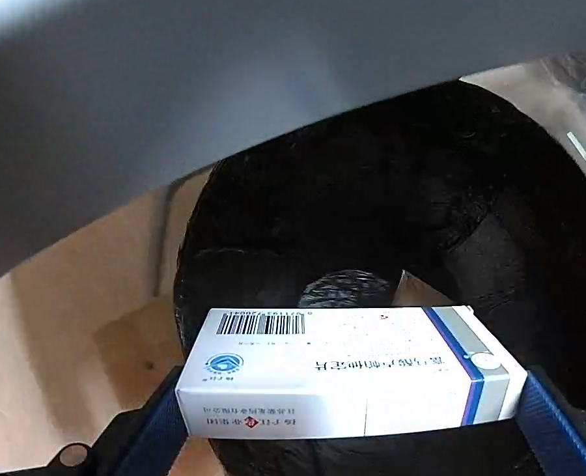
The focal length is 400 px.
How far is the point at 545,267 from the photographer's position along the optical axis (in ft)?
0.69

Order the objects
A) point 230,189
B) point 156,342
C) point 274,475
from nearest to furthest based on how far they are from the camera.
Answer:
point 274,475, point 230,189, point 156,342

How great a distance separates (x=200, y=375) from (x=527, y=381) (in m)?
0.09

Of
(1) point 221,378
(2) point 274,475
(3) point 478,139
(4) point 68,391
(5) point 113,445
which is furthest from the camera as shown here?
(4) point 68,391

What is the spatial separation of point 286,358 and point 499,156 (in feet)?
0.61

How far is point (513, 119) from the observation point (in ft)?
0.65

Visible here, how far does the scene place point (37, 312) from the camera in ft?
2.11

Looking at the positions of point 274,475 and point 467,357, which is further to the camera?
point 274,475

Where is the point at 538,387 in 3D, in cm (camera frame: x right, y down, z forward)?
(6.2, 3.8, 8.3)

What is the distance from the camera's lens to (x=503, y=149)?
209 mm

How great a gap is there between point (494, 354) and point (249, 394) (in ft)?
0.23

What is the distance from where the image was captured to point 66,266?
2.218 feet

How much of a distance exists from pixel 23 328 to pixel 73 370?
0.464 feet

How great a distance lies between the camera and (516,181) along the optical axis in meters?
0.21

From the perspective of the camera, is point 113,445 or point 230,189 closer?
point 113,445

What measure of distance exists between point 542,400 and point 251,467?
0.10 meters

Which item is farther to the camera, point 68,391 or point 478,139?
point 68,391

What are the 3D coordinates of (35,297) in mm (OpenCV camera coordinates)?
(-503, 100, 651)

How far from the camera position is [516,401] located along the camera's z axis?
90mm

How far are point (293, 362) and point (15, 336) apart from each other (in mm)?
766

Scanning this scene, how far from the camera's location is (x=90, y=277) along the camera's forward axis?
67.4 centimetres

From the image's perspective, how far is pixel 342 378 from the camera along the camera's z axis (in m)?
0.09

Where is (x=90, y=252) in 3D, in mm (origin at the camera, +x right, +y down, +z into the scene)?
(-385, 21, 689)
